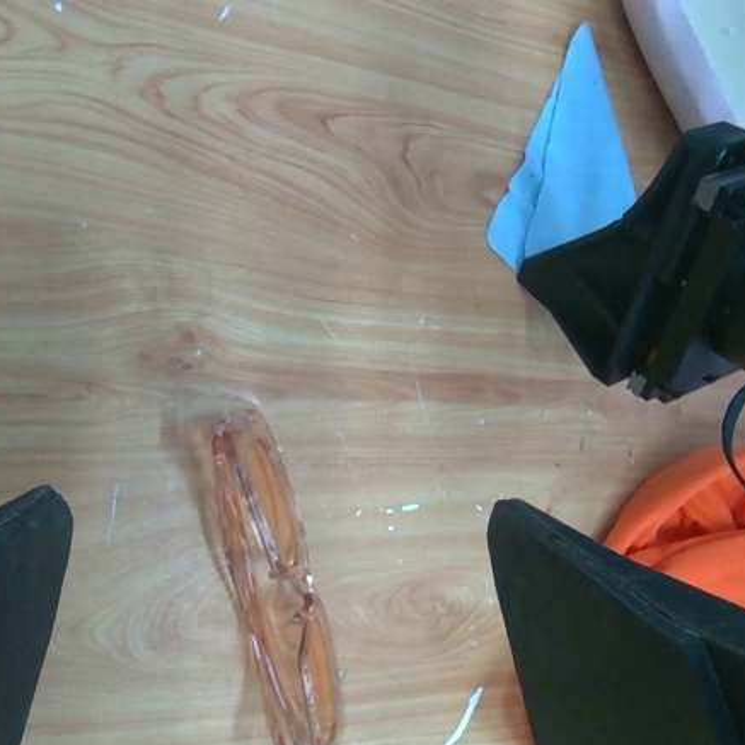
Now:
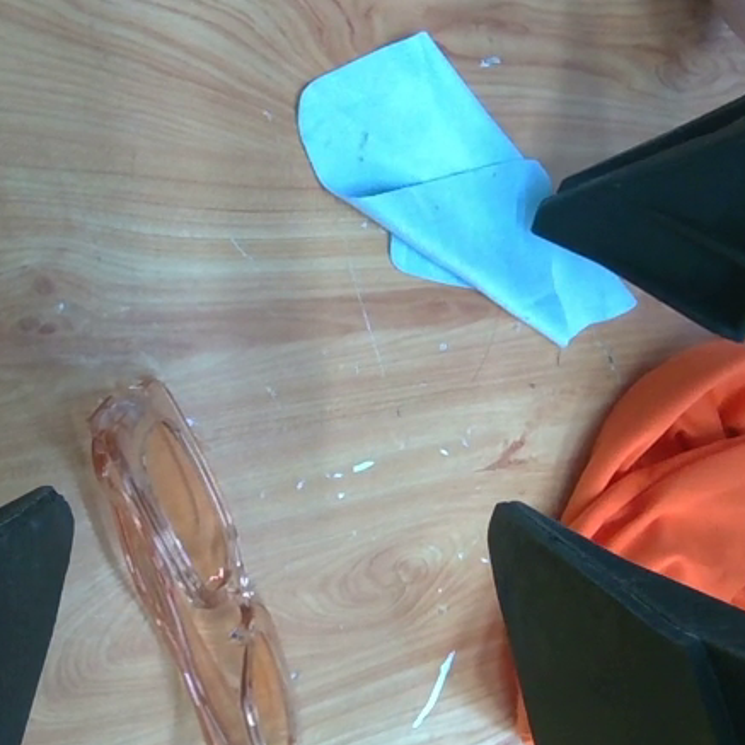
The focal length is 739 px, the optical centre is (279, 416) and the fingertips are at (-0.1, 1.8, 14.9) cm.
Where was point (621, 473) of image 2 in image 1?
[637, 546]
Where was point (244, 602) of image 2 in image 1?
[307, 592]
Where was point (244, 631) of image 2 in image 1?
[305, 614]
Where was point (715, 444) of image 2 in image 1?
[724, 532]
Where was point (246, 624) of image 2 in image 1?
[306, 609]
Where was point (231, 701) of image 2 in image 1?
[289, 672]
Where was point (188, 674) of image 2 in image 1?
[258, 646]
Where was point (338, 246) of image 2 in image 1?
[400, 334]
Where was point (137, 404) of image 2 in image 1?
[244, 423]
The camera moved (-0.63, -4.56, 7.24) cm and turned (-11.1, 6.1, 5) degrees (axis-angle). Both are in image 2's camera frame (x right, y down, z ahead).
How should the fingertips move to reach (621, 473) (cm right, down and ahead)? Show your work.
Match in image 1: (637, 546)
Lens distortion: small
With the camera's turn undone = (637, 546) rotated by (11.1, -6.1, -5) degrees = (544, 373)
Parallax in y = 373 - 473 = -100 px
Pixels from centre = 373 - 416 = -43 px
Depth = (focal length * move down - pixels from centre * move ahead) / parallax = (739 * (-4.56) - (-43) * 7.24) / (-100) = (-3369.84 - (-311.32)) / (-100) = -3058.52 / (-100) = 30.6 cm
Right of the camera = (x - centre x) * depth / focal length = (621 - 279) * 30.6 / 739 = 14.2 cm
Down from the camera = (y - centre y) * depth / focal length = (473 - 416) * 30.6 / 739 = 2.4 cm
From the fingertips = (right, down, depth) - fingertips = (14.2, 2.4, 30.6) - (-0.1, 1.8, 14.9) = (14.3, 0.6, 15.7) cm
Is that point where the fingertips would close? no
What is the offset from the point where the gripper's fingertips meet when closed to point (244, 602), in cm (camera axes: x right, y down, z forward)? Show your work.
Match in image 1: (307, 592)
Lens distortion: small
With the camera's turn undone = (307, 592) rotated by (11.1, -6.1, -5) degrees = (237, 446)
Parallax in y = 446 - 602 = -156 px
Pixels from centre = 446 - 416 = 30 px
Depth = (focal length * move down - pixels from centre * move ahead) / parallax = (739 * (-4.56) - 30 * 7.24) / (-156) = (-3369.84 - 217.2) / (-156) = -3587.04 / (-156) = 23.0 cm
Right of the camera = (x - centre x) * depth / focal length = (244 - 279) * 23.0 / 739 = -1.1 cm
Down from the camera = (y - centre y) * depth / focal length = (602 - 416) * 23.0 / 739 = 5.8 cm
From the fingertips = (right, down, depth) - fingertips = (-1.1, 5.8, 23.0) - (-0.1, 1.8, 14.9) = (-1.0, 4.0, 8.1) cm
Is that point where the fingertips would close? no
